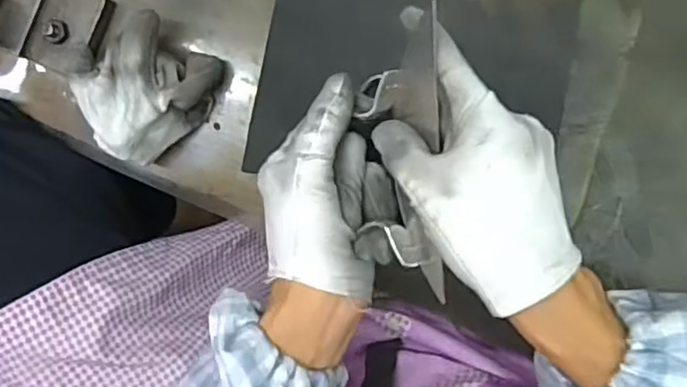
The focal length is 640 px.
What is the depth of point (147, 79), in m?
0.398
